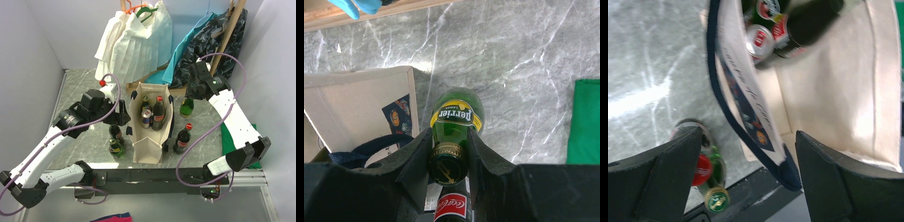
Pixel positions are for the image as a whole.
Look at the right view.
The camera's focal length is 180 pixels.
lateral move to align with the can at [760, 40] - 11mm to the right
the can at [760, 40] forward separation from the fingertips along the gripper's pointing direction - 187mm
